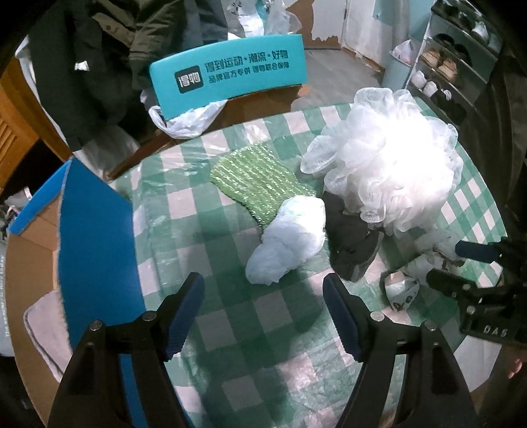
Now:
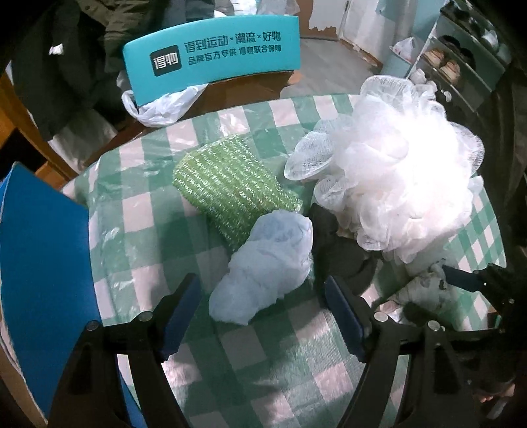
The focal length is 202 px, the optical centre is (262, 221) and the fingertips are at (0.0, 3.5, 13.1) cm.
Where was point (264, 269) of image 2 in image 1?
[289, 238]
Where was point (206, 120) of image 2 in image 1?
[234, 130]
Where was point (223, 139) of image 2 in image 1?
[250, 145]
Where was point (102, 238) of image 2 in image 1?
[149, 224]
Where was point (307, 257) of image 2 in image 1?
[322, 229]
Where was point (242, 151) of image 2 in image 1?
[266, 154]
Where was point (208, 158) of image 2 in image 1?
[239, 159]
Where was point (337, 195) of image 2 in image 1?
[342, 181]
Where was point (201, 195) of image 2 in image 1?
[236, 187]
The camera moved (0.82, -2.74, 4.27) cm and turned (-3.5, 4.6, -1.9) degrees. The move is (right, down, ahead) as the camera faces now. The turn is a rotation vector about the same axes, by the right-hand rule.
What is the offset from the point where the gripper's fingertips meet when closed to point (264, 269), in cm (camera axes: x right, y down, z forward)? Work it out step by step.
Match in image 1: (289, 238)
Lens distortion: small
With the camera's turn undone = (289, 238) rotated by (3.5, -4.6, 1.9) degrees = (272, 226)
Parallax in y = 226 - 269 = -43 px
Pixels from centre = 226 - 221 = 5 px
Depth = (focal length × move down - pixels from centre × move ahead) / parallax = (202 × (-2.74) - 5 × 4.27) / (-43) = (-553.48 - 21.35) / (-43) = -574.83 / (-43) = 13.4 cm
Right of the camera = (x - centre x) × depth / focal length = (264 - 262) × 13.4 / 202 = 0.1 cm
Down from the camera = (y - centre y) × depth / focal length = (269 - 221) × 13.4 / 202 = 3.2 cm
From the fingertips = (right, down, depth) - fingertips = (0.1, 3.2, 13.4) - (0.0, 3.5, 13.1) = (0.1, -0.3, 0.3) cm
If I closed now, would that point be between the fingertips? yes
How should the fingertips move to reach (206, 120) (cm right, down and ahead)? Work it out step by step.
Match in image 1: (234, 130)
Lens distortion: too large to triangulate
Depth by eye ≈ 18.6 cm
Right of the camera ≈ -5.9 cm
Down from the camera ≈ -10.5 cm
From the fingertips = (right, down, depth) - fingertips = (-5.9, -10.5, 18.6) - (0.0, 3.5, 13.1) = (-5.9, -14.0, 5.5) cm
If I closed now, would that point be between the fingertips? no
